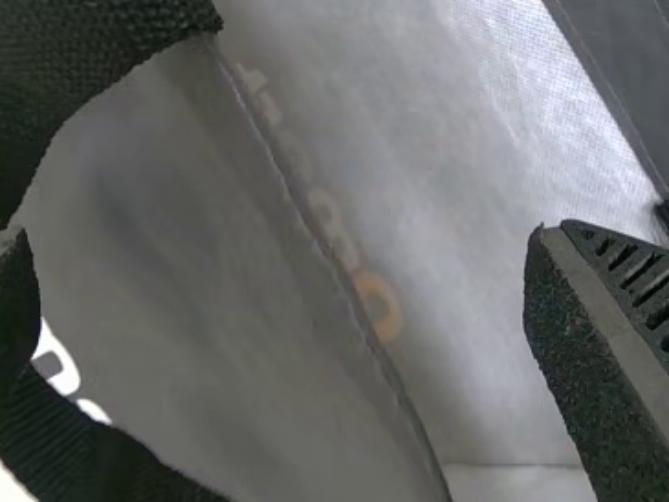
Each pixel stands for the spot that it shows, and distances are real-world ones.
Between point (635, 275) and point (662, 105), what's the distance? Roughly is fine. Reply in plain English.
Looks like 119mm.
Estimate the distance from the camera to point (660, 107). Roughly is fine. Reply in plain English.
The depth is 197mm.
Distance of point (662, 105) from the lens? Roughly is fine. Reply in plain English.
The depth is 196mm.
